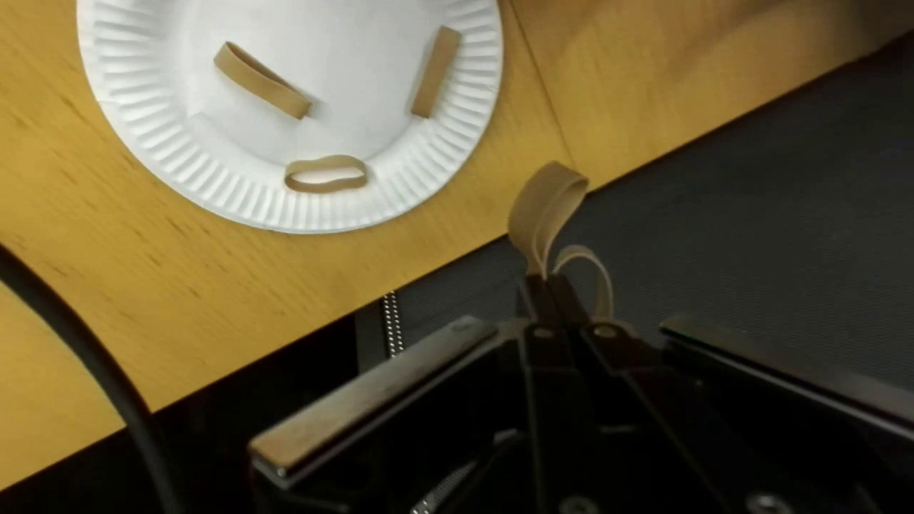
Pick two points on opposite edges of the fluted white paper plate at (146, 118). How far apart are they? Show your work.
True size ≈ 22.2 cm
Edge pixels: (106, 117), (490, 117)
Size in pixels = 490 − 106 = 384 px
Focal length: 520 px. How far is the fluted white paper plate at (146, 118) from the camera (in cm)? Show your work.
Depth = focal length × true size ÷ size in pixels = 520 × 22.2 ÷ 384 = 30.1 cm
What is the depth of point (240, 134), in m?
0.33
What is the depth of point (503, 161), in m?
0.37
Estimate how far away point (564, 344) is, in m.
0.11
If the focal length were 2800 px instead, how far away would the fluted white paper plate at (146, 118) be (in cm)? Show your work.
Depth = focal length × true size ÷ size in pixels = 2800 × 22.2 ÷ 384 = 161.9 cm
